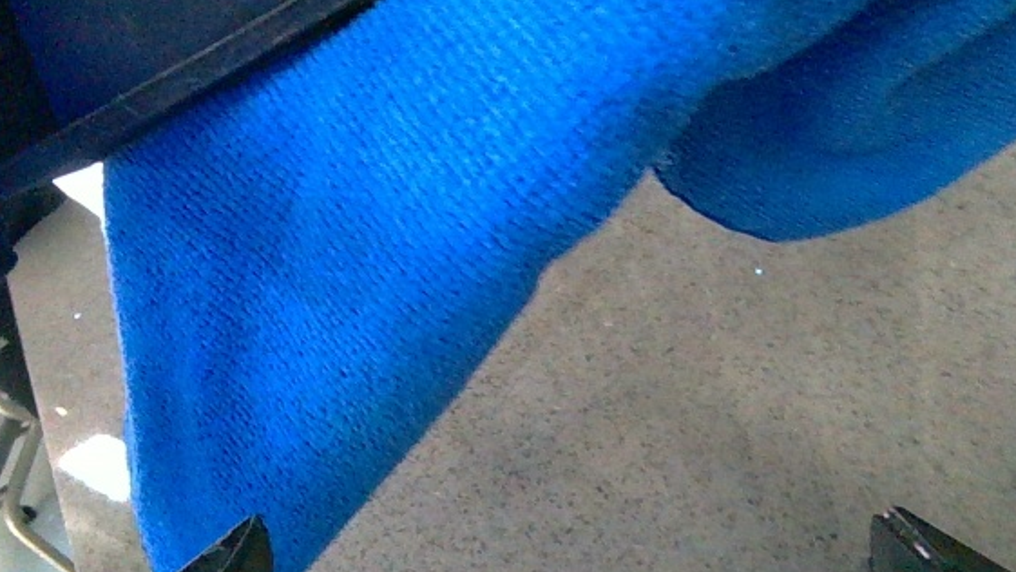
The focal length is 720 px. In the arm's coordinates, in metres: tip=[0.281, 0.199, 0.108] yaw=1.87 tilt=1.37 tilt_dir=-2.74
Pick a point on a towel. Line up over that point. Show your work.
Towel: at (384, 198)
Going straight down, the gripper lands: below the image
Gap right in the image ≈ -0.013 m
Gap up in the image ≈ 0.048 m
Image right, in the arm's axes = (cos(yaw), sin(yaw)) = (cos(1.87), sin(1.87)) = (-0.295, 0.956)
Image up, in the arm's axes = (-sin(yaw), cos(yaw)) = (-0.956, -0.295)
Move = gap right × image right + gap up × image up = -0.013 × (-0.295, 0.956) + 0.048 × (-0.956, -0.295) = (-0.042, -0.027) m
Target = tip + move = (0.281, 0.199) + (-0.042, -0.027) = (0.239, 0.172) m
Length of the move = √((-0.042)² + (-0.027)²) = 0.050 m
Lined up to begin with (within 0.02 m)? 0.050 ≥ 0.02, so no
